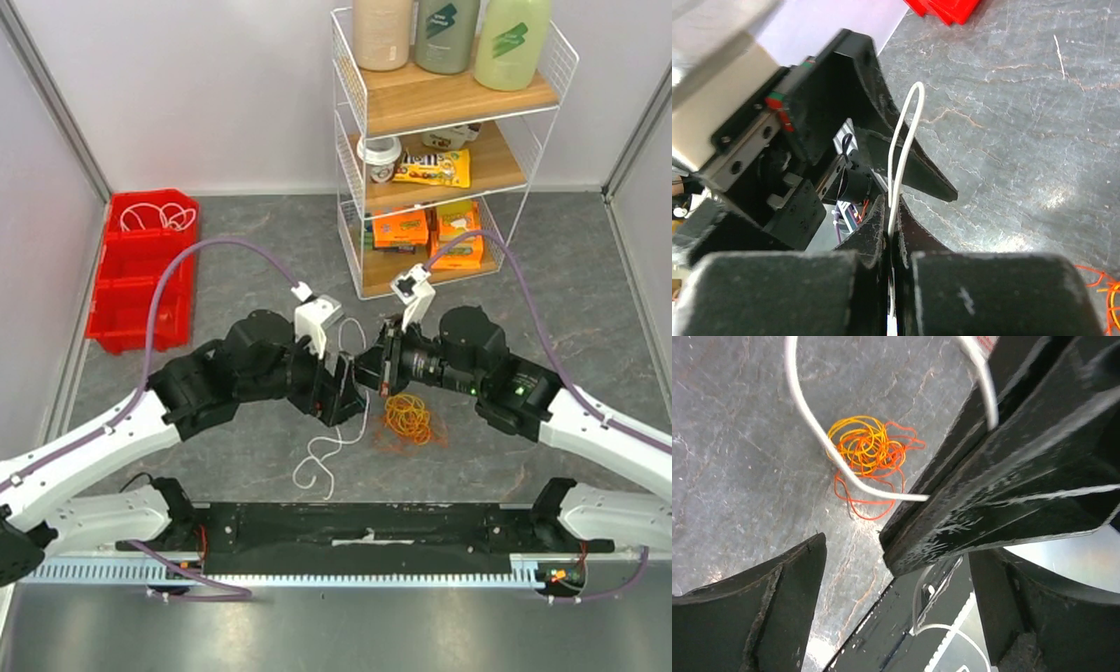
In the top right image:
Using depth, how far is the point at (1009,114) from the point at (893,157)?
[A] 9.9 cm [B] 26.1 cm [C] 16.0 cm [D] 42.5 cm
B
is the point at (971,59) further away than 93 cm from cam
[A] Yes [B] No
B
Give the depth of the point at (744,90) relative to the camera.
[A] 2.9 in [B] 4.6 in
B
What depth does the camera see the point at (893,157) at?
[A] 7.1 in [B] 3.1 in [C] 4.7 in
A
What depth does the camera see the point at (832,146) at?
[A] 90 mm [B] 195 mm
B
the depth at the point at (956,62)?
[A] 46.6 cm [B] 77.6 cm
A
